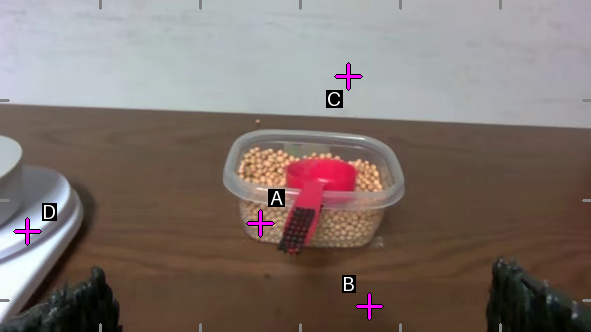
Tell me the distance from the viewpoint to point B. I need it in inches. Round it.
12

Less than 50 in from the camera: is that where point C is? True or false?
True

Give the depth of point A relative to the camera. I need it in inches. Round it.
13

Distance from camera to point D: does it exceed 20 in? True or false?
False

